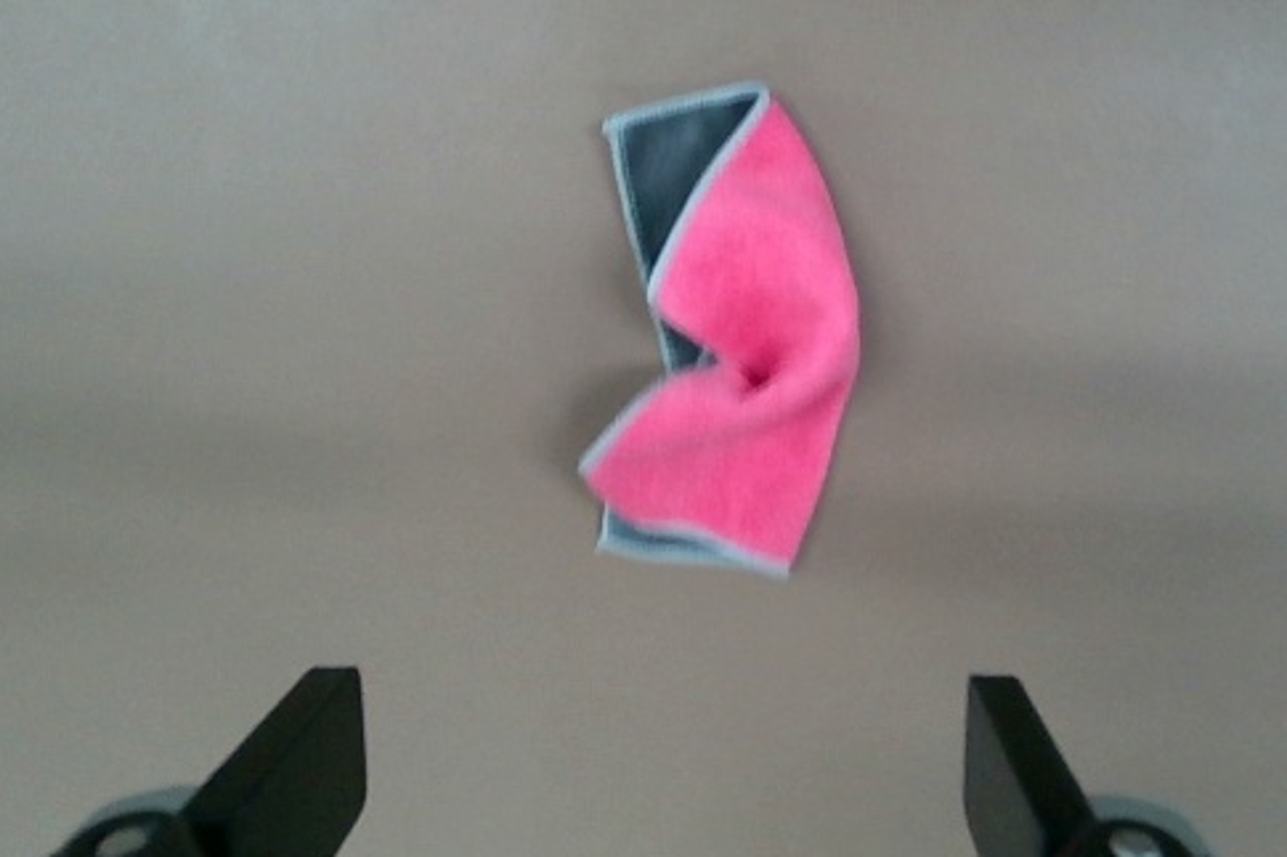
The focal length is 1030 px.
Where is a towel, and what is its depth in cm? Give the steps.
Position in the image: (709, 476)
Opposite edges: (709, 564), (743, 85)
Size in pixels = sqrt((743 - 709)^2 + (564 - 85)^2) = 480 px
Physical size: about 23.7 cm
Depth = focal length * physical size / size in pixels = 1030 * 23.7 / 480 = 50.9 cm
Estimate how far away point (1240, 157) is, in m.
0.491
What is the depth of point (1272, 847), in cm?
54.8
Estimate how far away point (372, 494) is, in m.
0.513
